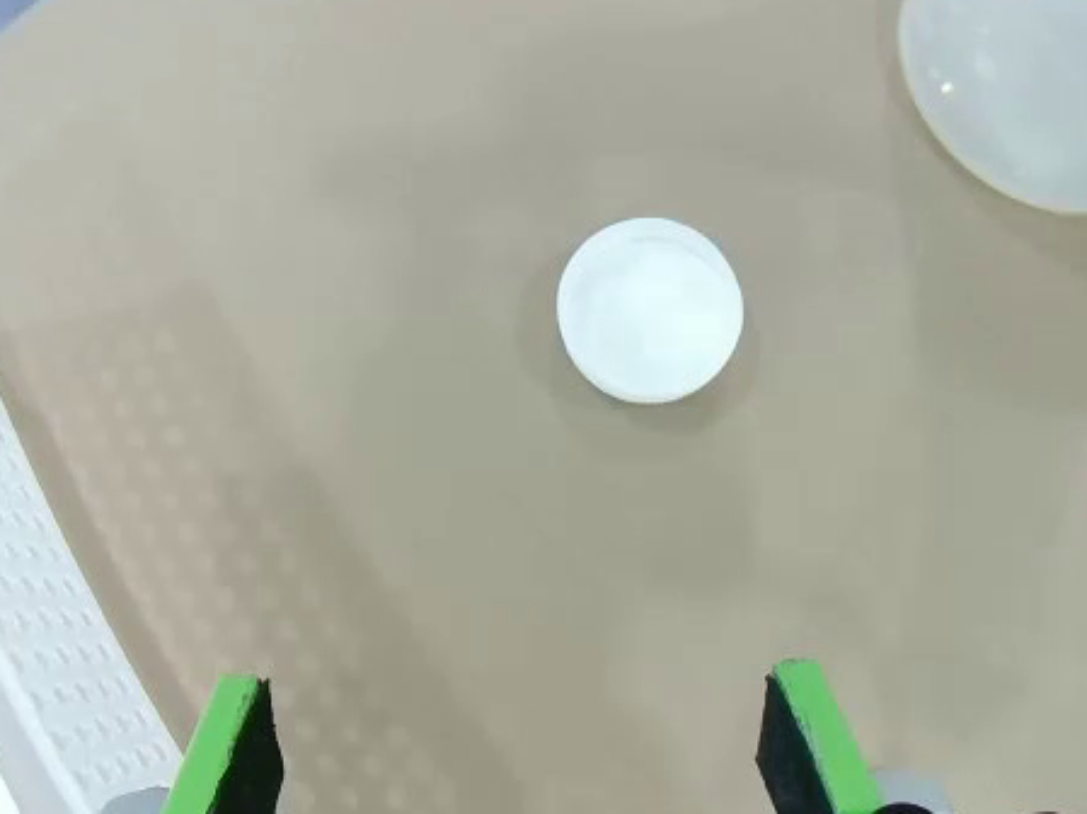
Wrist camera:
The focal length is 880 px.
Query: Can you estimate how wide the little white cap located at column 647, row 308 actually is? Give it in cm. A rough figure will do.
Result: 5
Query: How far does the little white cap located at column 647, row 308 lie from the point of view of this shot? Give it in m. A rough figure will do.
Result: 0.25
